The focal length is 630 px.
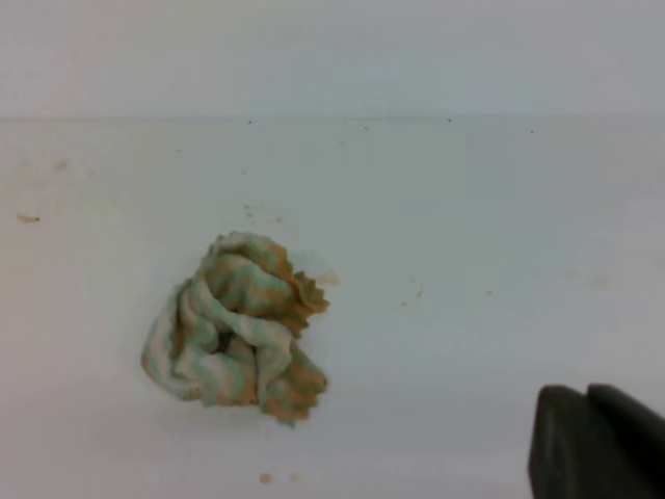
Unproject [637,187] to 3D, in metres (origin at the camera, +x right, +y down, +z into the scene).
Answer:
(0.244, -0.062, 0.492)

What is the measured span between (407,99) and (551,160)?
13.4cm

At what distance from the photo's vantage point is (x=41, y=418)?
31.7cm

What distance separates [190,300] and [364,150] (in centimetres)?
24.3

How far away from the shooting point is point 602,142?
1.775 feet

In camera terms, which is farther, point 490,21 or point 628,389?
point 490,21

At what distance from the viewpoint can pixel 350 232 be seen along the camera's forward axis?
0.44 metres

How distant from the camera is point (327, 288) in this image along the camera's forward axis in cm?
39.3

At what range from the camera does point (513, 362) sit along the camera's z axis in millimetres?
351

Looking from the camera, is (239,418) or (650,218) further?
(650,218)

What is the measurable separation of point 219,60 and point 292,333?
0.940 ft

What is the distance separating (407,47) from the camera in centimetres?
53.1

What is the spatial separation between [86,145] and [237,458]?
1.074 ft

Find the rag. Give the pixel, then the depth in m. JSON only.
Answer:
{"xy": [237, 327], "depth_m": 0.323}

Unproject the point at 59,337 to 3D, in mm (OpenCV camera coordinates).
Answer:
(-147, 39, 359)

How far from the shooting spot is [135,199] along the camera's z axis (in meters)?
0.46

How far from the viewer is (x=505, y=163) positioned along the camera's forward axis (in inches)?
20.02

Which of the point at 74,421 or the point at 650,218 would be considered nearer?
the point at 74,421
